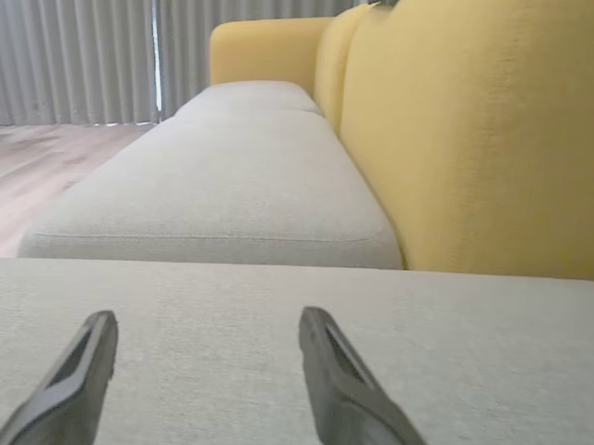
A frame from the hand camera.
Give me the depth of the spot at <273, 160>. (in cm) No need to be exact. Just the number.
86

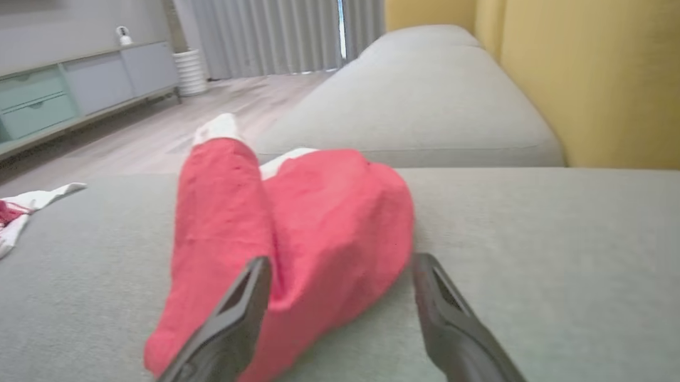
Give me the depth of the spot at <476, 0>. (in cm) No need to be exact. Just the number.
240

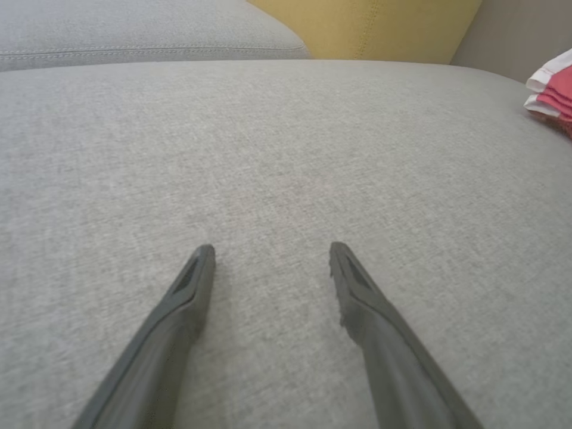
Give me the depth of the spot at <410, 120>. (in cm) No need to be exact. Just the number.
23

